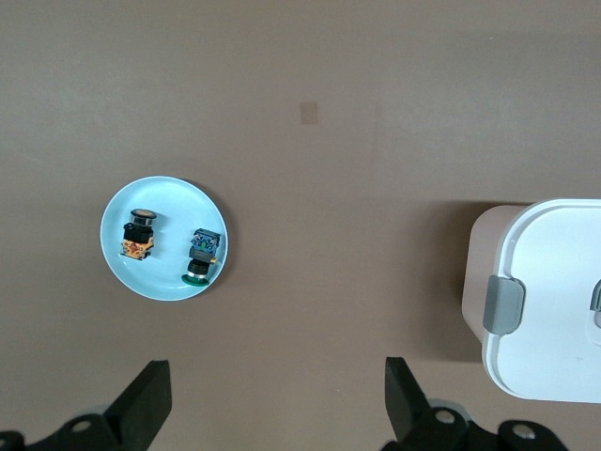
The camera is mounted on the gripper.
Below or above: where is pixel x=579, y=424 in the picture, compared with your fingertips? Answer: Below.
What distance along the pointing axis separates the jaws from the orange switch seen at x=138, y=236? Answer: 352 millimeters.
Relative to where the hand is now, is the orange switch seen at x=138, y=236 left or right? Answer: Left.
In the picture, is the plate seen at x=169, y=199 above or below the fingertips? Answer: Above.
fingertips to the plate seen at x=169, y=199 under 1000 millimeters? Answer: Yes.
